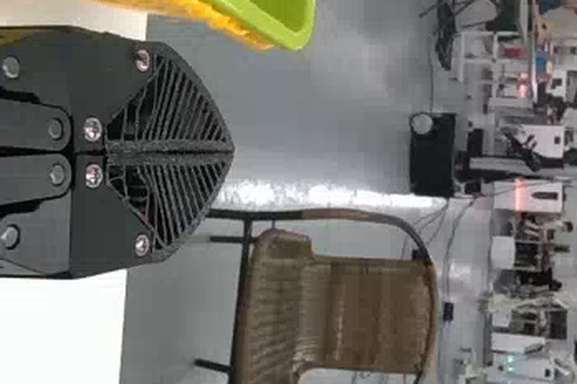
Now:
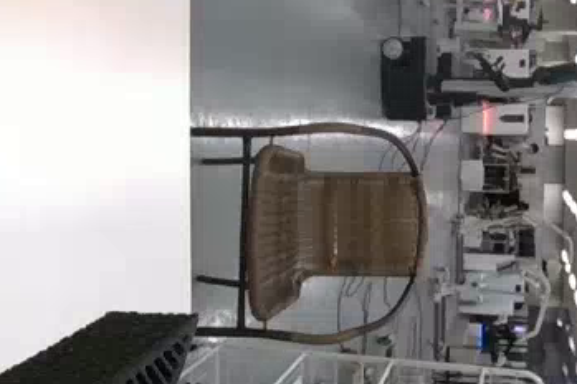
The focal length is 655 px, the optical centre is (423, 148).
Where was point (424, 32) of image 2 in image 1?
[456, 107]
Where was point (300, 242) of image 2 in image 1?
[300, 331]
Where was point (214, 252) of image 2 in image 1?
[213, 335]
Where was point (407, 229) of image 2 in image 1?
[416, 321]
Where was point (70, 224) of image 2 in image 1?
out of view
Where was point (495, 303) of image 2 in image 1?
out of view
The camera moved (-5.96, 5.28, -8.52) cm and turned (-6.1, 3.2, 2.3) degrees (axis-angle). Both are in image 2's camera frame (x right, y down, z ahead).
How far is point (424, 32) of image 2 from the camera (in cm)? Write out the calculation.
In image 1: (456, 107)
Lens distortion: small
With the camera's turn undone = (456, 107) rotated by (6.1, -3.2, -2.3) degrees = (416, 36)
Disparity in x = 416 - 424 = -8 px, too small to triangulate
Depth by eye ≈ 637.3 cm
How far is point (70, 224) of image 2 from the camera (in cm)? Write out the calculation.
In image 1: out of view, so can't triangulate
Depth by eye ≈ 49.3 cm
